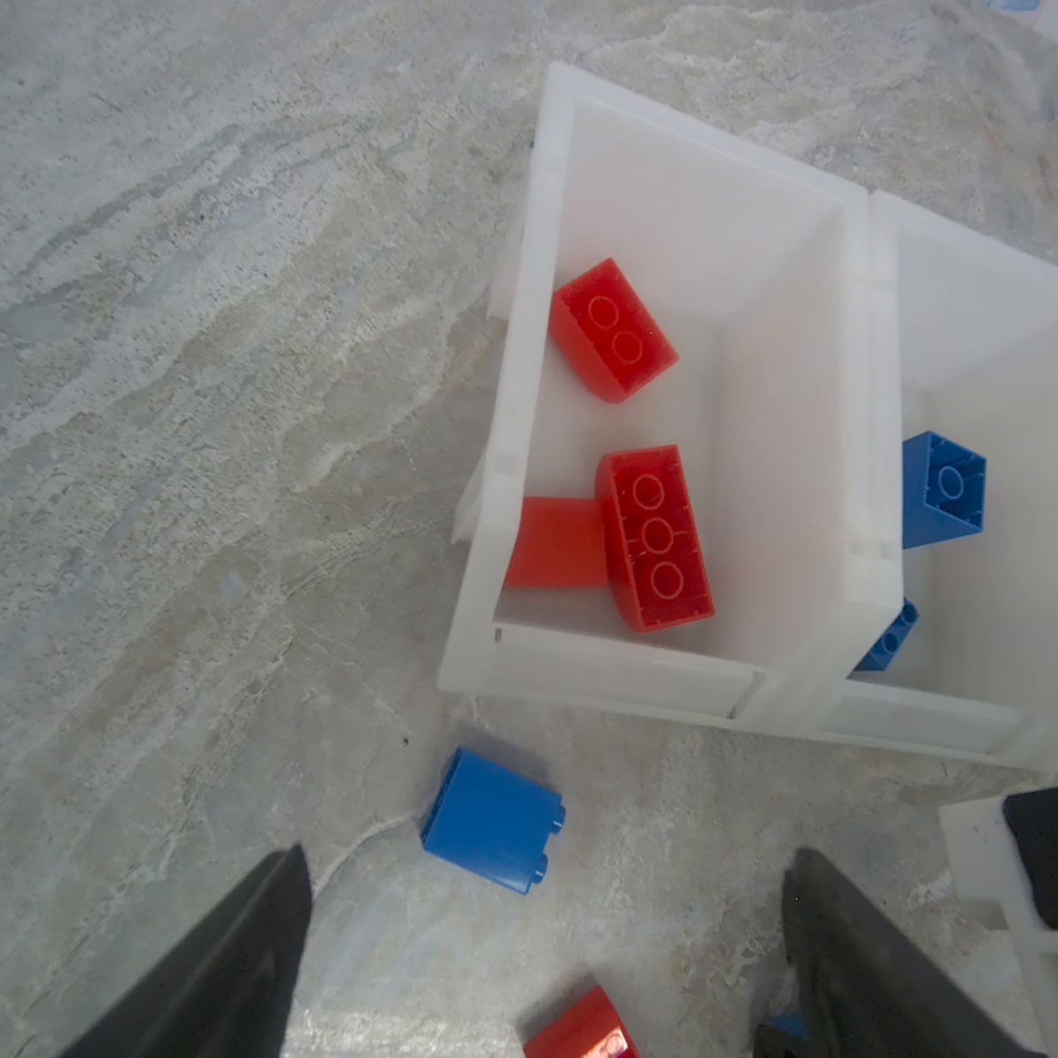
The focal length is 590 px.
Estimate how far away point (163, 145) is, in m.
0.222
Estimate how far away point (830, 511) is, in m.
0.186
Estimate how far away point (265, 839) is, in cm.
19.0
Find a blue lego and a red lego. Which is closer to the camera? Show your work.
Blue lego: pixel (496, 817), depth ~ 19.5 cm
Red lego: pixel (607, 336), depth ~ 23.7 cm
Depths: 19.5 < 23.7
Answer: blue lego
